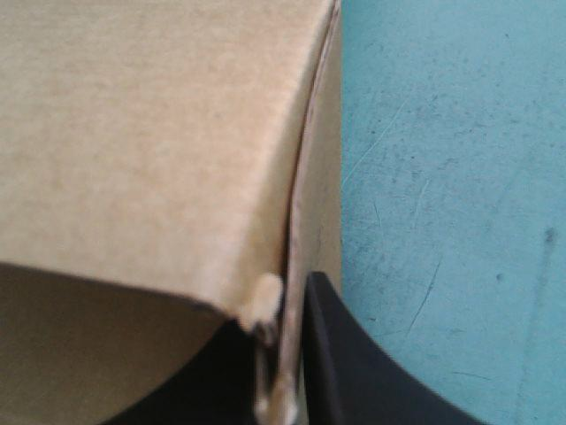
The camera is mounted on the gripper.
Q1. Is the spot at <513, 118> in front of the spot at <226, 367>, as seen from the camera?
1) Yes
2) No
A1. 2

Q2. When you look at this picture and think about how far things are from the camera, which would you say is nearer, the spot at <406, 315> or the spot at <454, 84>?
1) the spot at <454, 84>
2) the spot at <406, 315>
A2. 2

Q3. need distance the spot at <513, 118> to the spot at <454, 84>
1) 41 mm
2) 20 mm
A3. 1

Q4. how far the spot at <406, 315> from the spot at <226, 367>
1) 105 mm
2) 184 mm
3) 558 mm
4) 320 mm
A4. 2

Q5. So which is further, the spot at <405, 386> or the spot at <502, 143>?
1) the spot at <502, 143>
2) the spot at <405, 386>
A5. 1

